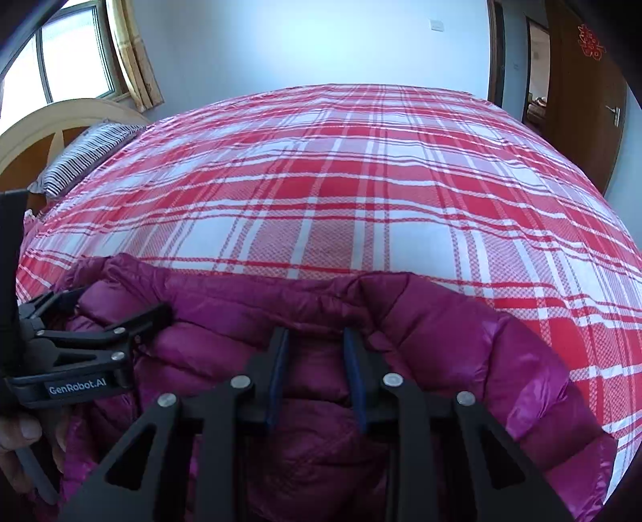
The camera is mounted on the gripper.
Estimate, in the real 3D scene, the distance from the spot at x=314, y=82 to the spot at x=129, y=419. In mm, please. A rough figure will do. approximately 2027 mm
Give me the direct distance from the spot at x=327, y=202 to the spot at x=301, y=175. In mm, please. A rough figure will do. approximately 60 mm
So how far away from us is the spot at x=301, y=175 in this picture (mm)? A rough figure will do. approximately 235 mm
